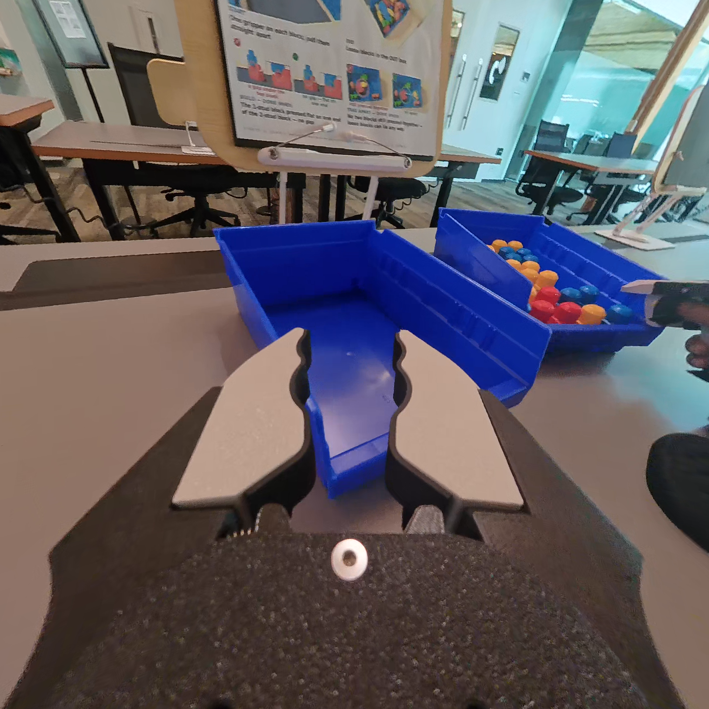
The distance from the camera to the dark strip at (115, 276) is 42 centimetres.
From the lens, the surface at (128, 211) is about 252 centimetres away.
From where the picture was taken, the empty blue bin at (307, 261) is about 40 centimetres away.
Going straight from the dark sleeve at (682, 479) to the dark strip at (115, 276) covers 67 centimetres.
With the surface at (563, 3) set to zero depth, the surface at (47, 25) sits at -278 centimetres.
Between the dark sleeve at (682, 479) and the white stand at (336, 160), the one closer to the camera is the dark sleeve.
